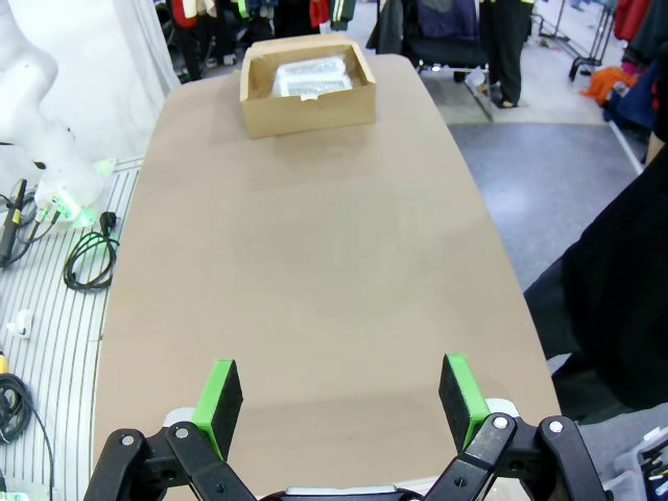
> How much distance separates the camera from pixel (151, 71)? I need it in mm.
About 1708 mm.
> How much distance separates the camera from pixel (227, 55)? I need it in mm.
About 2609 mm.
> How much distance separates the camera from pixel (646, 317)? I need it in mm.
About 392 mm.
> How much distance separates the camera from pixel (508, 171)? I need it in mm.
About 1862 mm.
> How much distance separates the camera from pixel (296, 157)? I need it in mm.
About 648 mm.
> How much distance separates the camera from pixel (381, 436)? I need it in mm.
About 392 mm.
